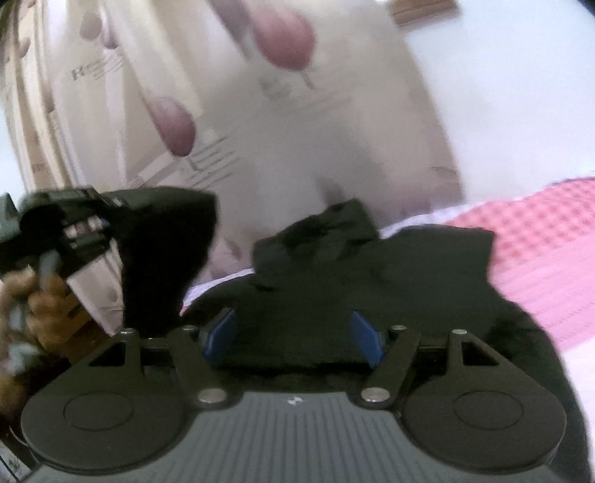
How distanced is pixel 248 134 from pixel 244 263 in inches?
11.24

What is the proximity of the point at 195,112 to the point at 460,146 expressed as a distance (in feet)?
1.514

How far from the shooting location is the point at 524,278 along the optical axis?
0.216 metres

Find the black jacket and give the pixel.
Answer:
(372,275)

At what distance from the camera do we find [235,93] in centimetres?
42.1

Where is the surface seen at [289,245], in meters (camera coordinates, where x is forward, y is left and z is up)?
(0.485, 0.016, 0.012)

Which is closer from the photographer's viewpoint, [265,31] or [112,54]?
[265,31]

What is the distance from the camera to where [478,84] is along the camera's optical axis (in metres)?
0.309

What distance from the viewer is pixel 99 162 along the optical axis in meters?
0.610

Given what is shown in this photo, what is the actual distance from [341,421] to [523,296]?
0.255m

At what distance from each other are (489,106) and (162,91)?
56.8 centimetres

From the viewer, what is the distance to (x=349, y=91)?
0.359 meters

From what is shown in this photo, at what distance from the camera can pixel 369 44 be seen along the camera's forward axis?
0.319 metres

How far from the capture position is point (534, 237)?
0.253 meters

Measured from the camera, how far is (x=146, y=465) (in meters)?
0.032

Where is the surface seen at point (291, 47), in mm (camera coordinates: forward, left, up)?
(331, 11, 304)

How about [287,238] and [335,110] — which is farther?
[287,238]
